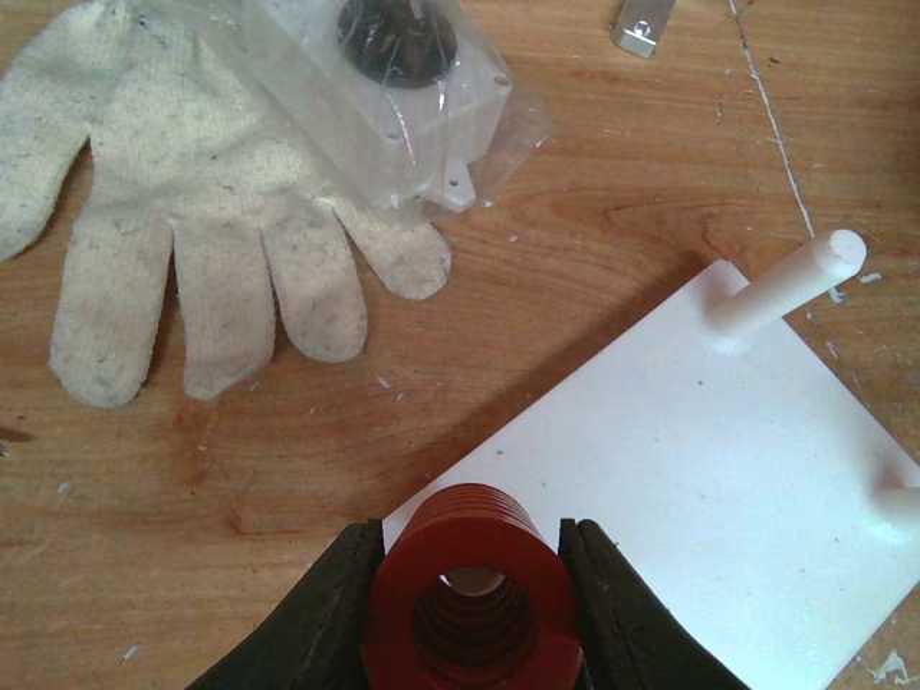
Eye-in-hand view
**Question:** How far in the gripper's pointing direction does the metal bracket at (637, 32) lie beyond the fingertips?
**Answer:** Approx. 20.7 centimetres.

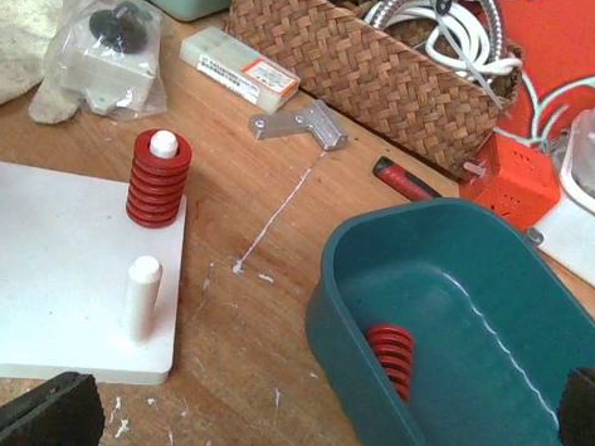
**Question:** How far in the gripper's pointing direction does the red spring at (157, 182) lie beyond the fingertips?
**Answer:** Approx. 16.5 centimetres.

